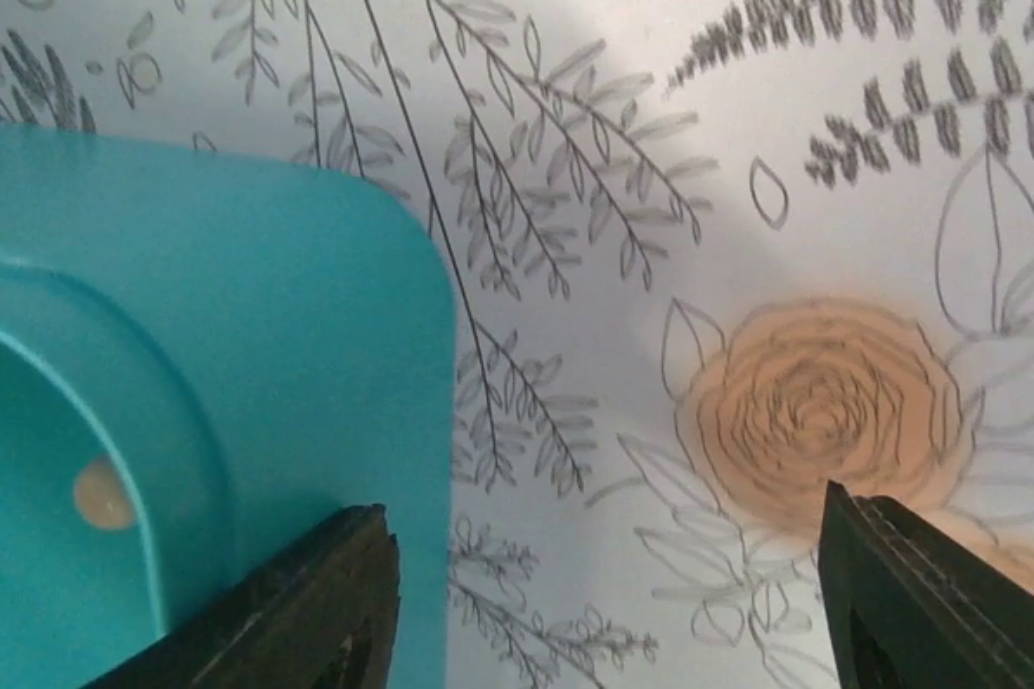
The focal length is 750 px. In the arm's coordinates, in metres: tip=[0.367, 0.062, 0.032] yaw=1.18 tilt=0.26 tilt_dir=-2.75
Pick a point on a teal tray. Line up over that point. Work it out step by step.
Teal tray: pixel (163, 309)
Spot straight below the gripper: (652, 452)
Error right in the image ≈ -0.041 m
Error up in the image ≈ 0.036 m
Image right, in the arm's axes = (cos(yaw), sin(yaw)) = (cos(1.18), sin(1.18)) = (0.381, 0.925)
Image up, in the arm's axes = (-sin(yaw), cos(yaw)) = (-0.925, 0.381)
Move = error right × image right + error up × image up = -0.041 × (0.381, 0.925) + 0.036 × (-0.925, 0.381) = (-0.049, -0.024) m
Goal = tip + move = (0.367, 0.062) + (-0.049, -0.024) = (0.318, 0.038) m
Distance to move = √((-0.049)² + (-0.024)²) = 0.055 m
Already lined up (within 0.02 m)? 0.055 ≥ 0.02, so no
